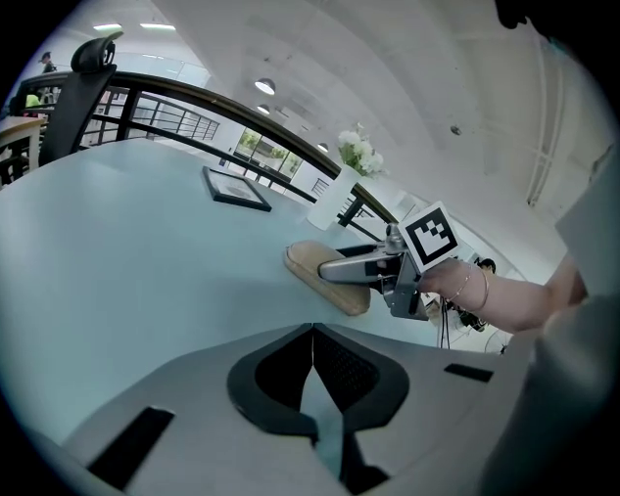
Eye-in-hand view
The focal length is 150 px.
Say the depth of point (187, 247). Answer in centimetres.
15.2 cm or so.

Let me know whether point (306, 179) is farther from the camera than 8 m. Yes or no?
no

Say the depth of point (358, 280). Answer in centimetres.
About 18.5 cm from the camera.

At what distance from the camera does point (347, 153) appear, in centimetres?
Looks like 41.8 cm.

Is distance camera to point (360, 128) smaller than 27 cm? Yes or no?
no

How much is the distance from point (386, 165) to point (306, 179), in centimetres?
About 295.1 cm, straight-line.

